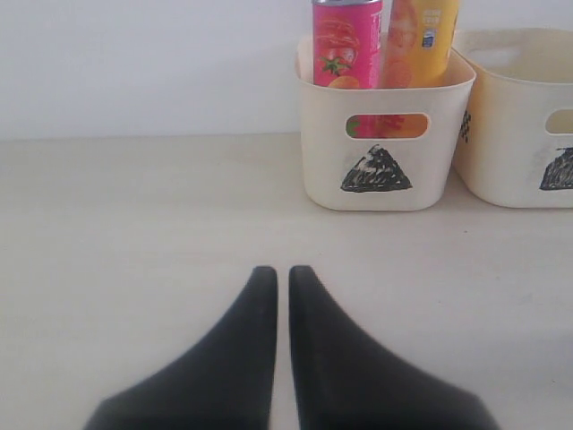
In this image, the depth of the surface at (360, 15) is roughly 40 cm.
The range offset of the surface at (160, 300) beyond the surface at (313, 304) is 29 cm.
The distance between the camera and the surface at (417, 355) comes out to 33 cm.
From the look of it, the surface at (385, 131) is 46 cm from the camera.
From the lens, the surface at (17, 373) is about 32 cm away.
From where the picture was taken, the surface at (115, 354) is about 33 cm away.
